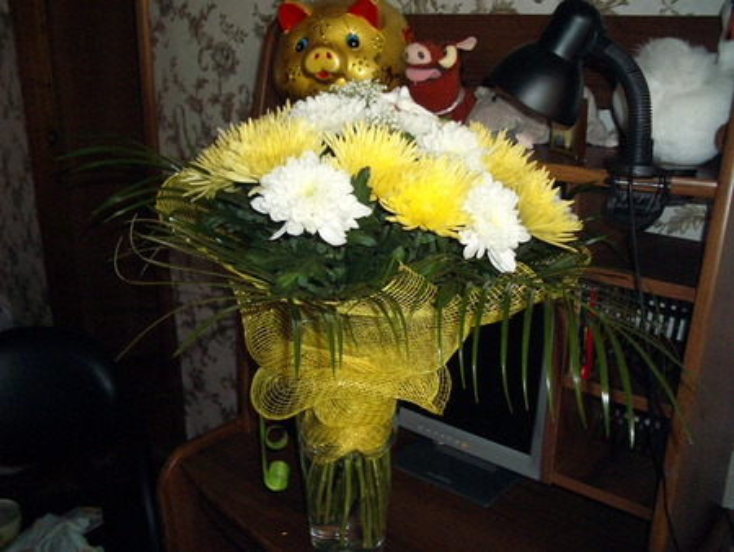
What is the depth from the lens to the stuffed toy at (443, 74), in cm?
125.0
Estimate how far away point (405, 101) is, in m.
1.375
